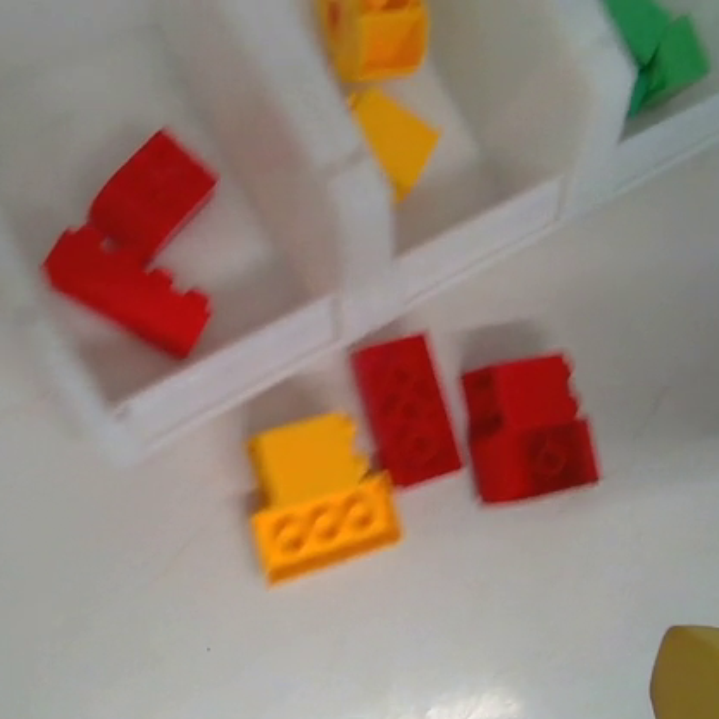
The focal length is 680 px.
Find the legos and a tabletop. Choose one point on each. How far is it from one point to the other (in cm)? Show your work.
Legos: pixel (406, 409), depth ~ 29.9 cm
Tabletop: pixel (93, 690), depth ~ 27.6 cm
Offset across the image ~ 17.5 cm
Depth offset = 29.9 - 27.6 = 2.3 cm
Straight-line distance = sqrt(offset across the image**2 + depth offset**2) = sqrt(17.5**2 + 2.3**2) = 17.7 cm
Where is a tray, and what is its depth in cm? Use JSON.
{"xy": [214, 371], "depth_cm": 26.0}
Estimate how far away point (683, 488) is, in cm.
35.4
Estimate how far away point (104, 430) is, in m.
0.25
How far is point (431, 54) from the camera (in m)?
0.33
